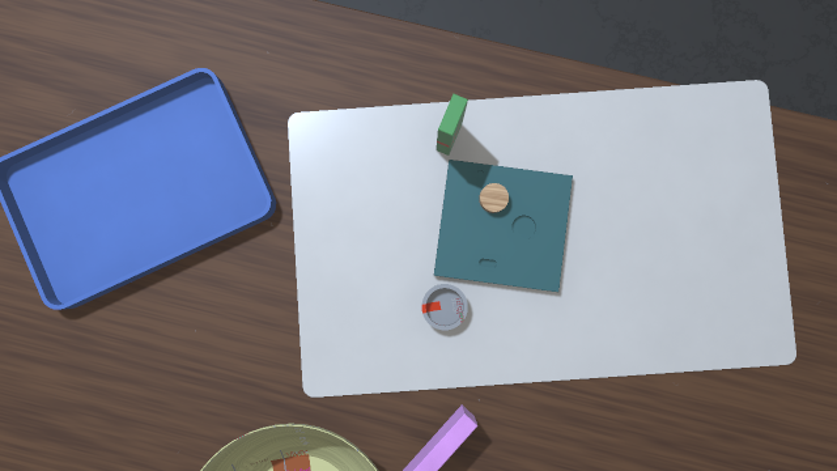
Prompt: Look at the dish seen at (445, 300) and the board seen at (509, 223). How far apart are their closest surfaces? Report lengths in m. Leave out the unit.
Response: 0.007

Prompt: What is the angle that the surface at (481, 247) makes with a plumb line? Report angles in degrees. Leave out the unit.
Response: 90

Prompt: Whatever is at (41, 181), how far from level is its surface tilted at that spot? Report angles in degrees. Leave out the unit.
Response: 0

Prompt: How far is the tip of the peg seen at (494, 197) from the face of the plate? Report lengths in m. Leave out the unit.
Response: 0.013

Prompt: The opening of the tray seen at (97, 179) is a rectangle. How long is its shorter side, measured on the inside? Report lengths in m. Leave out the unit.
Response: 0.172

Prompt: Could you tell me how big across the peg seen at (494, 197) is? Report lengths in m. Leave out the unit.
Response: 0.031

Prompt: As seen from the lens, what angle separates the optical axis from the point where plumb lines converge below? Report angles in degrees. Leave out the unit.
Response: 4

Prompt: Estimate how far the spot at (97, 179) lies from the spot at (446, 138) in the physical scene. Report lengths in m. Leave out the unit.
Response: 0.399

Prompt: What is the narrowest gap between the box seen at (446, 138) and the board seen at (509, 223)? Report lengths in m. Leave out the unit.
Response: 0.006

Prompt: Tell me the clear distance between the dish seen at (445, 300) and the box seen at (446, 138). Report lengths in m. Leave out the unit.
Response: 0.143

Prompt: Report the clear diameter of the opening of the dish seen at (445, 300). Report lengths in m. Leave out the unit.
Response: 0.041

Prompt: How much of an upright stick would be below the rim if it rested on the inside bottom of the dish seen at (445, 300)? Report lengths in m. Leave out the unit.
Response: 0.012

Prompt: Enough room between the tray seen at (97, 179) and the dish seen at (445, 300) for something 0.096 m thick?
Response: Yes.

